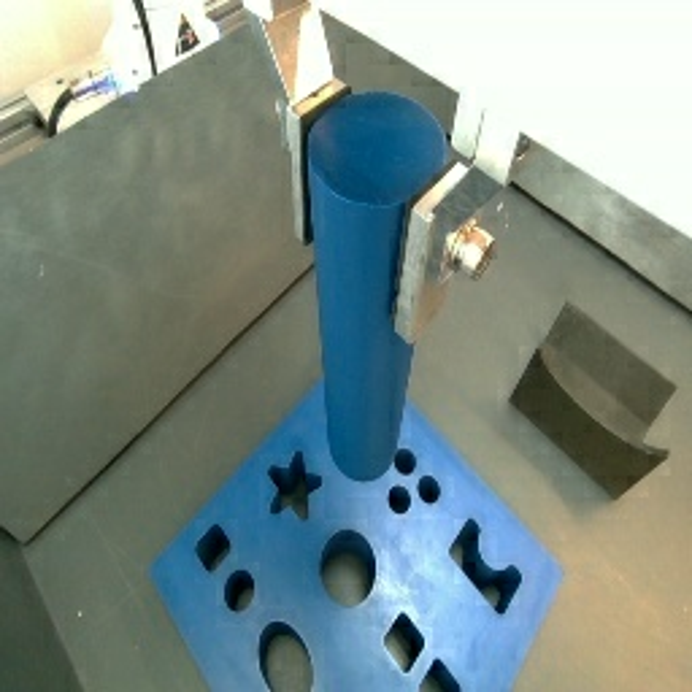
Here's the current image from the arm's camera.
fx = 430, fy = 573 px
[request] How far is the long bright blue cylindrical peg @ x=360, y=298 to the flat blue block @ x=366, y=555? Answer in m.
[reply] 0.260m
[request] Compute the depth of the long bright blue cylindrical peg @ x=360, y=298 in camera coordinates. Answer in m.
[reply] 0.134m
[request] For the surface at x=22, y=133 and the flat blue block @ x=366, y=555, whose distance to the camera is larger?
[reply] the surface at x=22, y=133
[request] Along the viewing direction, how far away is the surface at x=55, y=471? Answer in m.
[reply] 0.375m
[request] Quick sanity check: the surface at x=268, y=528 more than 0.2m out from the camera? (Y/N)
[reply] Y
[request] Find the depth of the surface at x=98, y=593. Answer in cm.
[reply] 35.4cm
